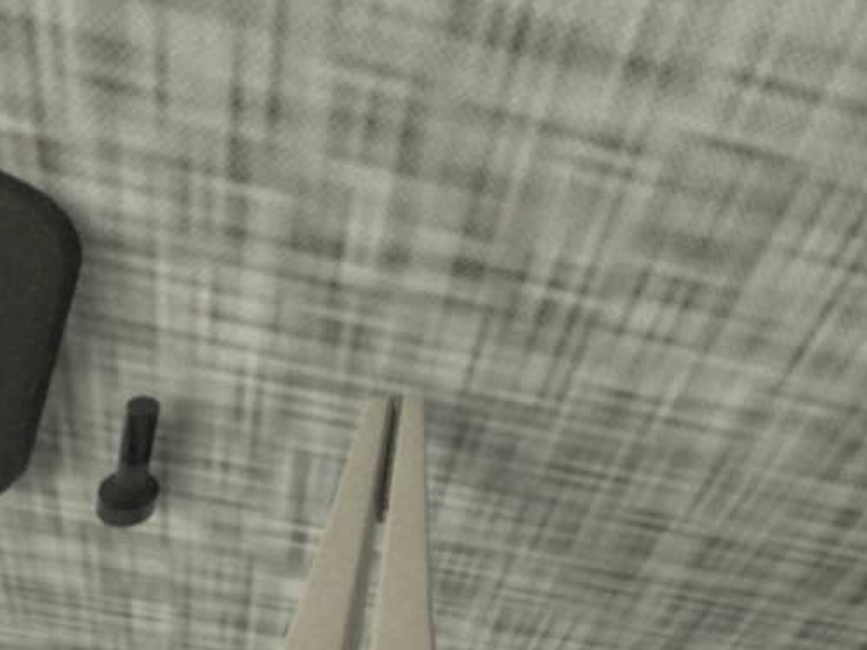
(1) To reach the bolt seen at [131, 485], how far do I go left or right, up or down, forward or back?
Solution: You'd move 5.4cm to the left, 1.8cm down and 0.3cm back.
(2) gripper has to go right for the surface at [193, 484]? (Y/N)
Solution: N.
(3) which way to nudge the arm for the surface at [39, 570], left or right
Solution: Left, I think.
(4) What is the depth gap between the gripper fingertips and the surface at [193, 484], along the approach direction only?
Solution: Estimated 0.5cm.
